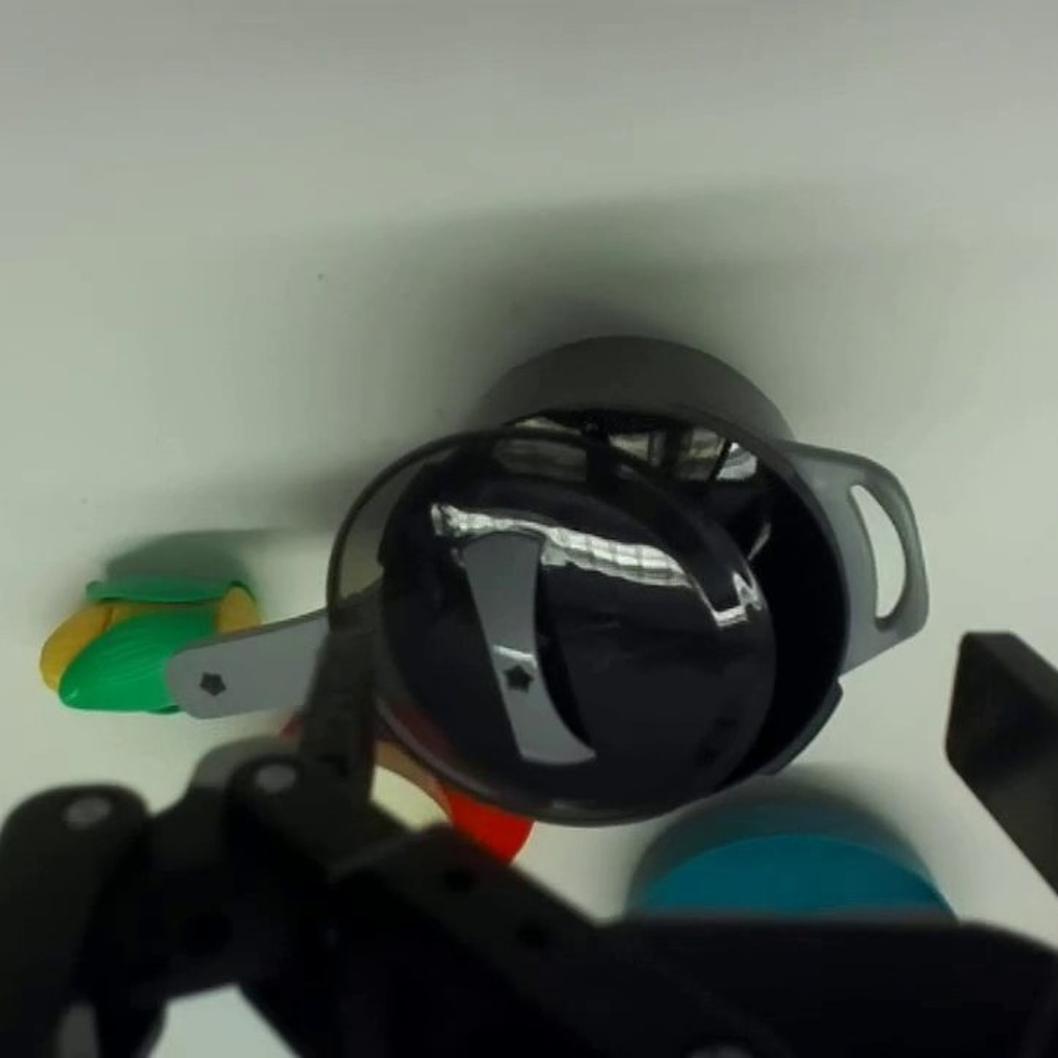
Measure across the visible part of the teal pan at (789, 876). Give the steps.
True size ≈ 9.2 cm
Edges: (646, 855), (921, 859)
Size in pixels = √((921 − 646)² + (859 − 855)²) = 275 px
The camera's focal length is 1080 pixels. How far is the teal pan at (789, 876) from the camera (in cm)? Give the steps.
Distance from the camera = focal length × true size / size in pixels = 1080 × 9.2 / 275 = 36.1 cm
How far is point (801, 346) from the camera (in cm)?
32.1
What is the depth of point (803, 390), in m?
0.33
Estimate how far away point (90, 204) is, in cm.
32.7
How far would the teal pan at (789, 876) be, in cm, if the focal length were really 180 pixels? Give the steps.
Distance from the camera = focal length × true size / size in pixels = 180 × 9.2 / 275 = 6.0 cm
